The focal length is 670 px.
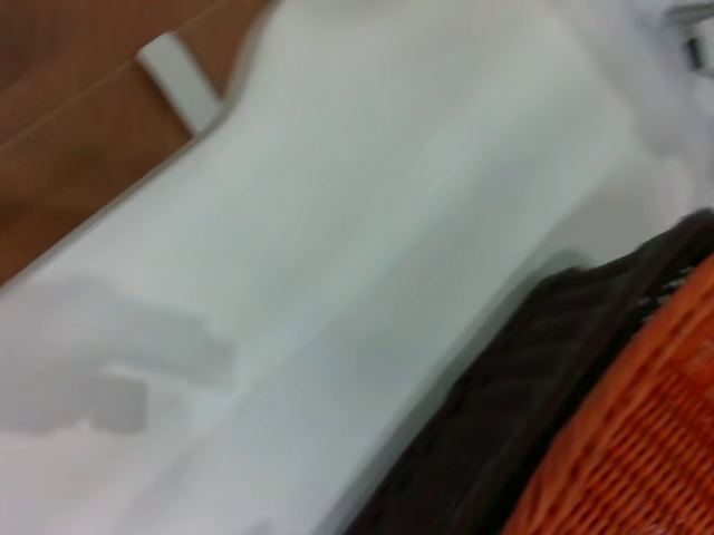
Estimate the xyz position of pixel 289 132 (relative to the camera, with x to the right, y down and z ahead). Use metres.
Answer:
(-0.033, -0.060, 0.295)

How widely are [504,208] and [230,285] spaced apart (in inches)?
6.03

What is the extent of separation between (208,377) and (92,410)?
0.04 meters

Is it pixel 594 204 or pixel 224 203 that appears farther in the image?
pixel 594 204

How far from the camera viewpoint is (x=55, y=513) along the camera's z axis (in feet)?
0.84

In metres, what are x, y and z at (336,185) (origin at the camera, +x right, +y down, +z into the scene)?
(-0.013, -0.038, 0.308)

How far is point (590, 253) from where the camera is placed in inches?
15.35

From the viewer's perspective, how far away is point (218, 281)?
0.927 ft

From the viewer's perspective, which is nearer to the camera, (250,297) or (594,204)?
(250,297)

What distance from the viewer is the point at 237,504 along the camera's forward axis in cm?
28.1

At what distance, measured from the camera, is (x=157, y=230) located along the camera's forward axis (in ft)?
0.89

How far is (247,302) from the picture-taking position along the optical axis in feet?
0.94

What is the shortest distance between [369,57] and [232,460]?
189 millimetres

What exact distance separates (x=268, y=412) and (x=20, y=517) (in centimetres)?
9.9

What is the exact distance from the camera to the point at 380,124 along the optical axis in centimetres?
31.8

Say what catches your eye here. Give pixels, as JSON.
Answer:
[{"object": "orange weave", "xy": [647, 446]}]

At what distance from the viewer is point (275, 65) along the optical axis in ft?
0.97
